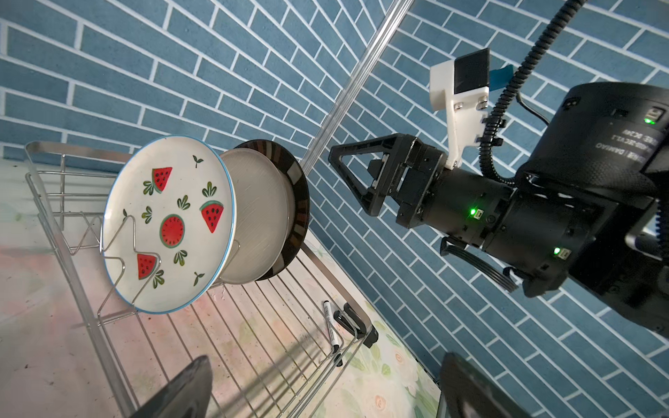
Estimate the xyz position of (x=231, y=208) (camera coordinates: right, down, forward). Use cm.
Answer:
(-11.0, -2.2, 27.3)

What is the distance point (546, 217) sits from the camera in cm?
15.2

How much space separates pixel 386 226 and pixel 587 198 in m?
0.553

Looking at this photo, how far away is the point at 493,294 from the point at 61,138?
0.920 metres

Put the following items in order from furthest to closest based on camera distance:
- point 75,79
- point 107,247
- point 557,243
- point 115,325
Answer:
point 75,79 > point 107,247 > point 115,325 > point 557,243

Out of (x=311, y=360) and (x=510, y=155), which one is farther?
(x=510, y=155)

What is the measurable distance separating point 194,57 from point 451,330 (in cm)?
82.4

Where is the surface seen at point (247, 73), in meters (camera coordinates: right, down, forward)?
(-0.171, -0.318, 0.513)

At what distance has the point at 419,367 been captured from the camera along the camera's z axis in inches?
23.31

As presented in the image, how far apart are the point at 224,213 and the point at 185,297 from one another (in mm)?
100

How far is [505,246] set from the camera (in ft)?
0.545

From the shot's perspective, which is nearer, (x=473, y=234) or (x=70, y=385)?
(x=473, y=234)

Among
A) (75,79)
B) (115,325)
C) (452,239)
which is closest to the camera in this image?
(452,239)

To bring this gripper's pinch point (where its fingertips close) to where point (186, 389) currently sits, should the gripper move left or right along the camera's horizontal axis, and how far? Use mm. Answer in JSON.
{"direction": "left", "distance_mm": 44}

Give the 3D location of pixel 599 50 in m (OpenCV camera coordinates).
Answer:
(0.538, -0.328, 0.464)

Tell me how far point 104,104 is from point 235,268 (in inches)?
13.65

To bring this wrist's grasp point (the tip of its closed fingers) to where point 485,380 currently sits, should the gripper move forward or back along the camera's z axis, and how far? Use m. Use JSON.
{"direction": "back", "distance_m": 0.020}

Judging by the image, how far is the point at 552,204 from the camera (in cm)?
15.6

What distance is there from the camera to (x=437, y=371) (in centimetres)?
65.1

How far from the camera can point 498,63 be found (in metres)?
0.548

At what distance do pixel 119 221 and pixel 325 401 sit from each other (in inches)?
15.45

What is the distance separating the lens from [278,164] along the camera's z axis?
0.366 meters

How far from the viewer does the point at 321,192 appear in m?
0.806

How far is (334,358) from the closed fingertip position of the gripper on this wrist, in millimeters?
384

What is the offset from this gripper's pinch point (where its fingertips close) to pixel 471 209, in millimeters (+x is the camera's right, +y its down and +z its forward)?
(109, -64, 79)

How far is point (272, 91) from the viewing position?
1.902 feet

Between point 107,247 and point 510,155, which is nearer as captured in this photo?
point 107,247
